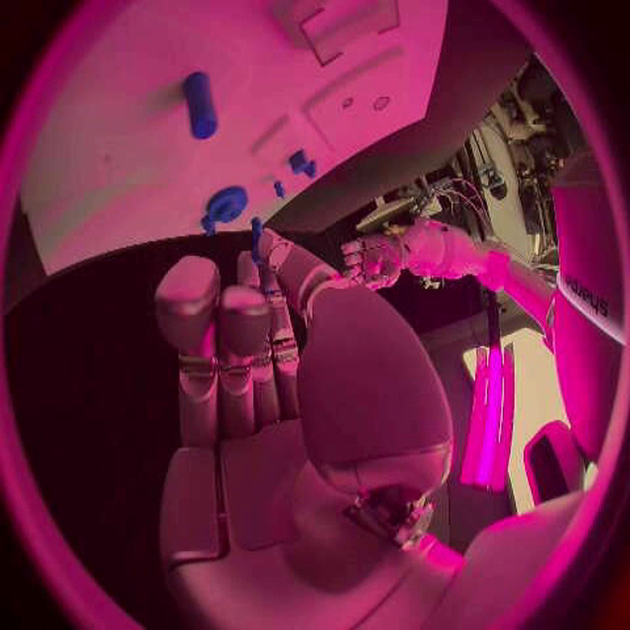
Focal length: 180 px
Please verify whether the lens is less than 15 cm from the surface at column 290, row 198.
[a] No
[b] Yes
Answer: [a] No
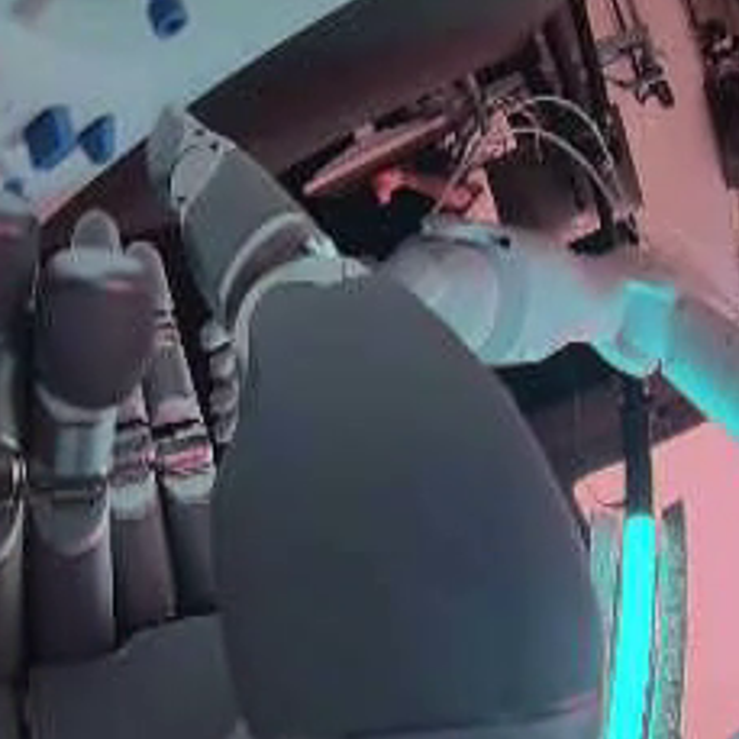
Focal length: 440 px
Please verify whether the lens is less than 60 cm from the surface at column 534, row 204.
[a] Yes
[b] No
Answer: [b] No
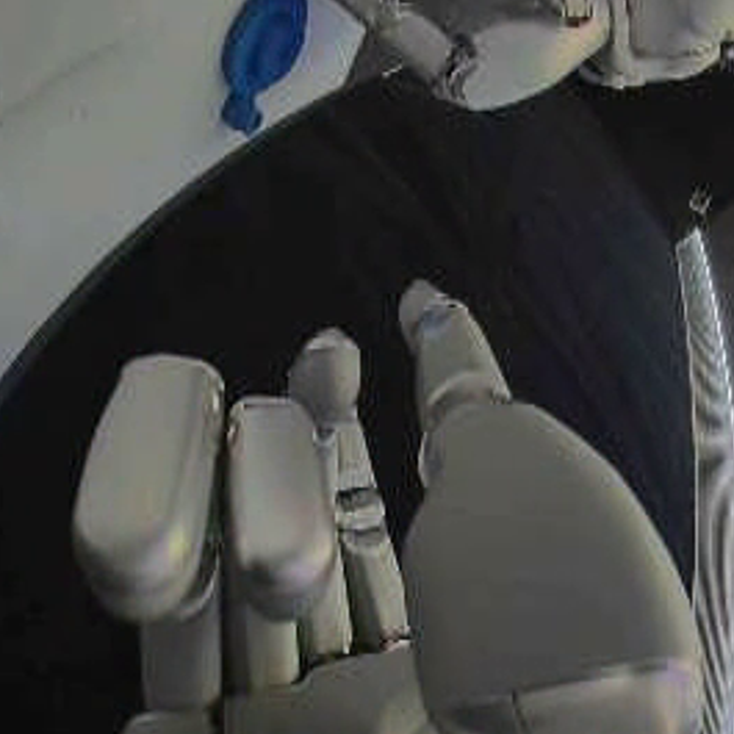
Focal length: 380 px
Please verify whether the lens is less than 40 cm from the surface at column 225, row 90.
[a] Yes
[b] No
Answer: [a] Yes
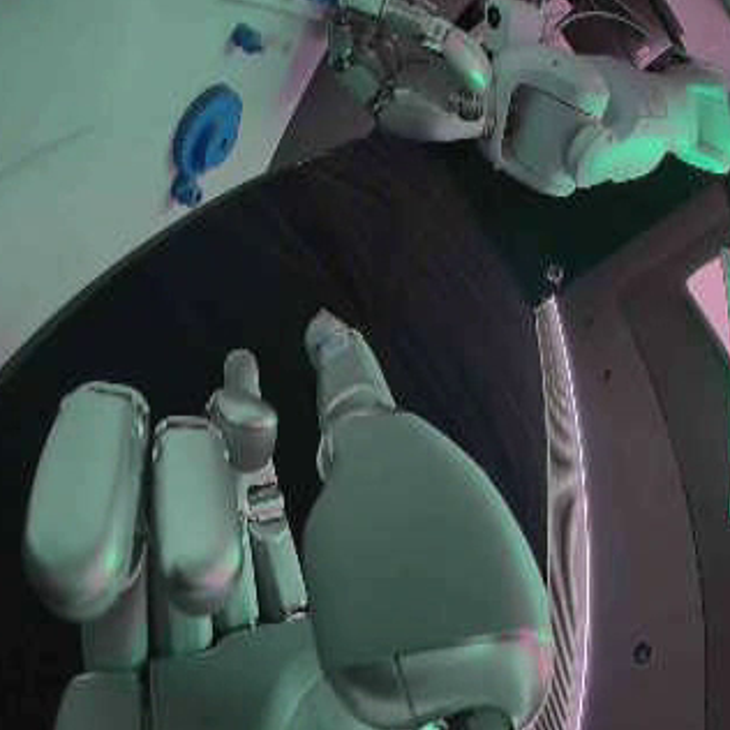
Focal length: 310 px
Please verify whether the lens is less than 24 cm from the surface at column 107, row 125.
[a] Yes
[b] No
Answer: [a] Yes
